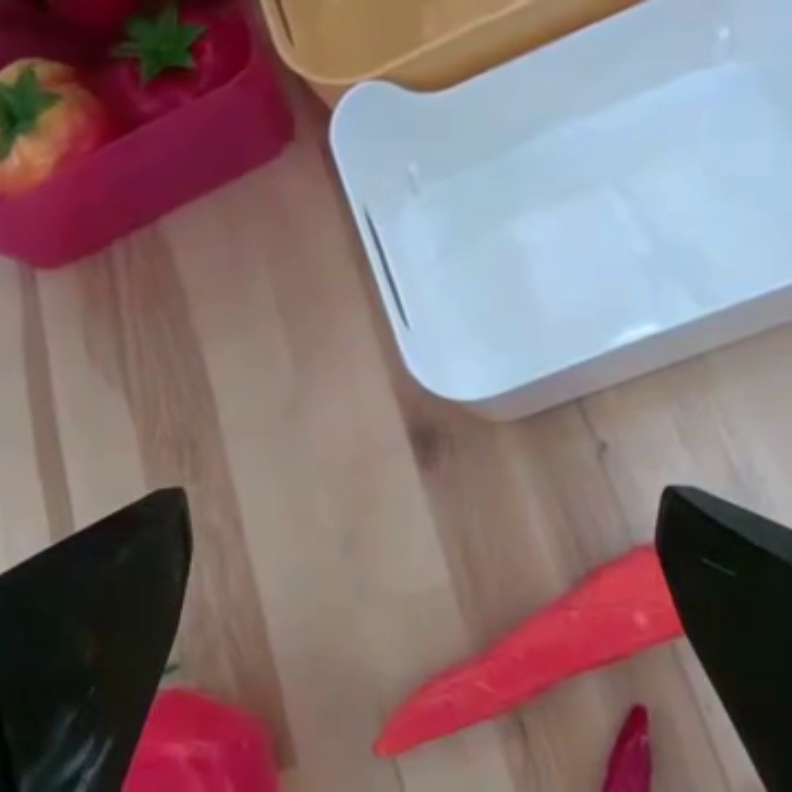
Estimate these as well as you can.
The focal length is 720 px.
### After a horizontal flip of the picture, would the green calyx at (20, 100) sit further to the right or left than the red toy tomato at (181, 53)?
right

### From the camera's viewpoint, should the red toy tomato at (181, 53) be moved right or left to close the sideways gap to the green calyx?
left

